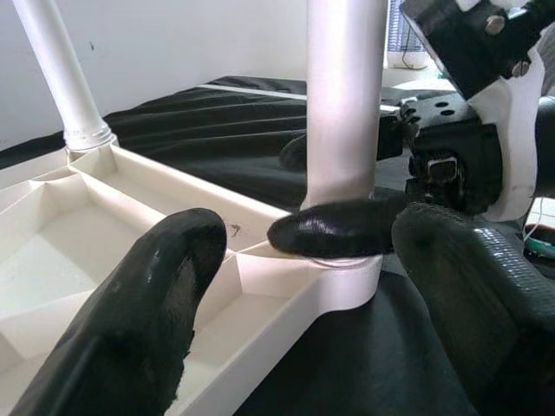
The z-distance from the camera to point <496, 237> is 7.0 centimeters.
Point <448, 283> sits 7.3 centimeters from the camera.
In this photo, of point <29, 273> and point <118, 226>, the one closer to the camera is point <29, 273>.
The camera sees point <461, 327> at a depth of 6.9 centimeters.
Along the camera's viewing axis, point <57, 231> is 30.0 centimeters out.
